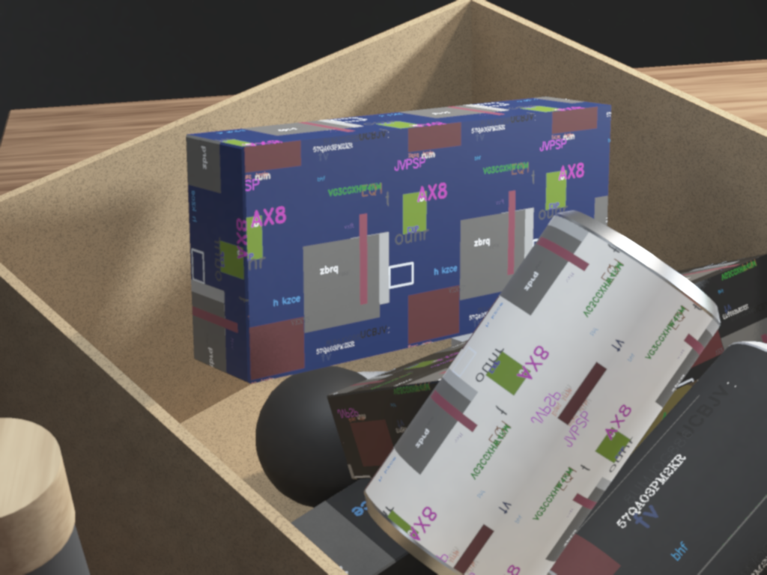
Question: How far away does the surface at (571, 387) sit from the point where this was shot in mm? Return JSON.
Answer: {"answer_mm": 455}

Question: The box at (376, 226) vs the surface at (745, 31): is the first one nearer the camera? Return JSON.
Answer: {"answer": true}

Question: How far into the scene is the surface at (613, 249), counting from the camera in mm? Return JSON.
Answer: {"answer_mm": 457}

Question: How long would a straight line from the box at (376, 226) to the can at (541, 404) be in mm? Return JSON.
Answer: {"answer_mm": 115}

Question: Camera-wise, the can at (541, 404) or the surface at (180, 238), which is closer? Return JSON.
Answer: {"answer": "can at (541, 404)"}

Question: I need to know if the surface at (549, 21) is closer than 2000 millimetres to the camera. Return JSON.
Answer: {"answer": false}

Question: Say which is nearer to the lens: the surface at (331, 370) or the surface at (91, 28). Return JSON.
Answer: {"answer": "surface at (331, 370)"}

